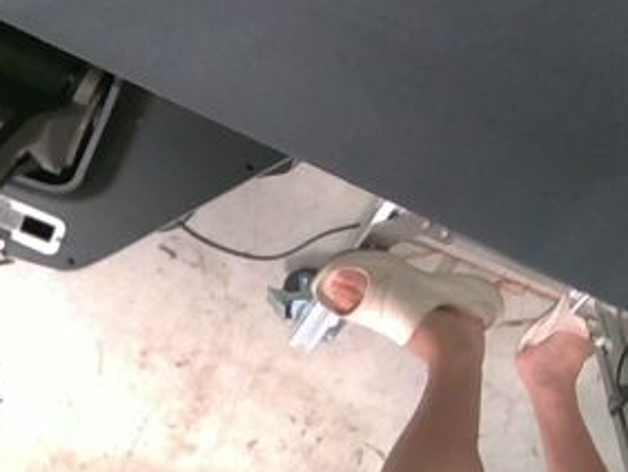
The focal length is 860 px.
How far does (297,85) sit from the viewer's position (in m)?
0.27

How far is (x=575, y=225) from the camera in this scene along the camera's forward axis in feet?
0.98

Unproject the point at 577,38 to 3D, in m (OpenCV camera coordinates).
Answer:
(0.082, -0.061, 0.258)

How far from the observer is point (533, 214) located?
0.980 ft

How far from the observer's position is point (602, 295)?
12.47 inches

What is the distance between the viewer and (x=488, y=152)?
0.936 ft

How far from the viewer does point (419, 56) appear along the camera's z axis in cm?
26.6

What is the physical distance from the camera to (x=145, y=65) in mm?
275

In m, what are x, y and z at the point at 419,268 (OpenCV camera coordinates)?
(0.131, 0.038, 1.063)

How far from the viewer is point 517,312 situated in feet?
3.56

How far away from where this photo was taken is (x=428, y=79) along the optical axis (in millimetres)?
270

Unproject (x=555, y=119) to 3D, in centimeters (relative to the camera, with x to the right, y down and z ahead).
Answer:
(7.9, -3.8, 27.6)
